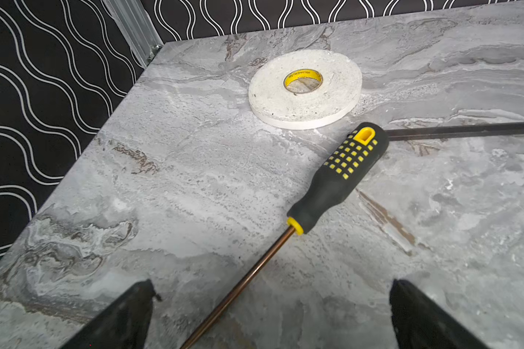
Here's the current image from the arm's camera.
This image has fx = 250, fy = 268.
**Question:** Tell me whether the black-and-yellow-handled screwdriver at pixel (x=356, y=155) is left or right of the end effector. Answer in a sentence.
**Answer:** I'd say right.

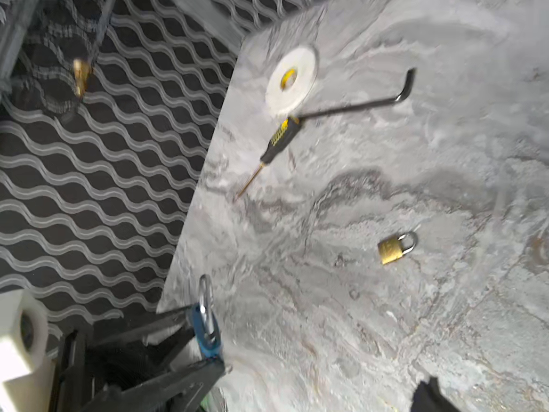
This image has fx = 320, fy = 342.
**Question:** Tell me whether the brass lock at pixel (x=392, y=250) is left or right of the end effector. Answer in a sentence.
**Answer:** I'd say right.

